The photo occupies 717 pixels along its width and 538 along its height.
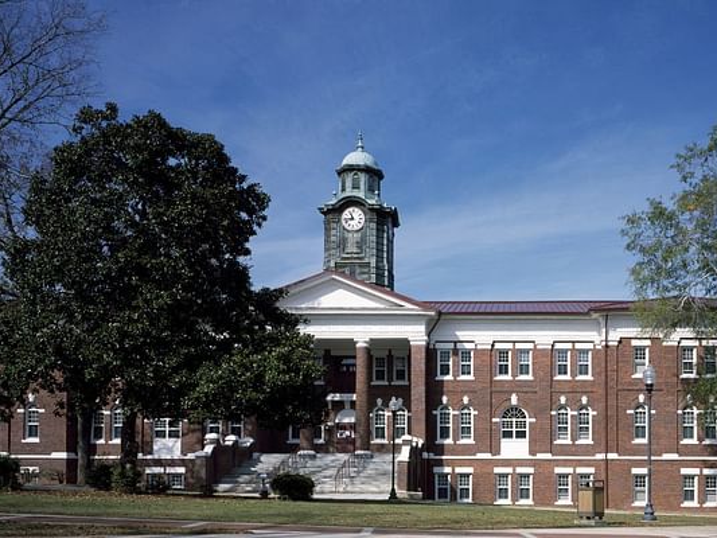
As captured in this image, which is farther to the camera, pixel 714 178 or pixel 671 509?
pixel 671 509

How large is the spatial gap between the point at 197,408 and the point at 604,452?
24025 mm

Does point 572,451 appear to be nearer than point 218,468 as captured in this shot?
No

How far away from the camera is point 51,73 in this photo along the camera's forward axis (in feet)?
97.0

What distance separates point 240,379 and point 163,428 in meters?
20.6

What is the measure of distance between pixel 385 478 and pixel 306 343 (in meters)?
12.6

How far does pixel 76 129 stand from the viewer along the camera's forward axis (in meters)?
29.9

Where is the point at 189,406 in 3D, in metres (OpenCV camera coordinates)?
(-4.29, 3.49, 27.93)

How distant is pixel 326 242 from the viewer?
53.8 meters

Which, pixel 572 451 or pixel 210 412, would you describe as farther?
pixel 572 451

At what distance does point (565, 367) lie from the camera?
47.8 metres

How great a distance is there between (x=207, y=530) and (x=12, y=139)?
15176 mm

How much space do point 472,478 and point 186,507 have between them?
24.7 meters

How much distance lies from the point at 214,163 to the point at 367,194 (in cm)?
2439

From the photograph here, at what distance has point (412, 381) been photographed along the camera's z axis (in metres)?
46.2

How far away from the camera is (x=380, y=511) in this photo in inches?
991

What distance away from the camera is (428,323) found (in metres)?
47.2

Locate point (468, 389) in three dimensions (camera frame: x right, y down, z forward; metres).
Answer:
(4.77, 5.20, 47.85)

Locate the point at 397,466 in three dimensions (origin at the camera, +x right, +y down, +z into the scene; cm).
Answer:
(145, 734, 4121)

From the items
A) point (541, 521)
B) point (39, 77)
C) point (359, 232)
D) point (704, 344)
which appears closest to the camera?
point (541, 521)

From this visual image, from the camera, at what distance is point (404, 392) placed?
48.3 metres

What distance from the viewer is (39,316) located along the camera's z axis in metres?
28.6

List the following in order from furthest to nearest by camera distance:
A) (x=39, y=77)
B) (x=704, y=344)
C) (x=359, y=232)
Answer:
(x=359, y=232) > (x=704, y=344) > (x=39, y=77)
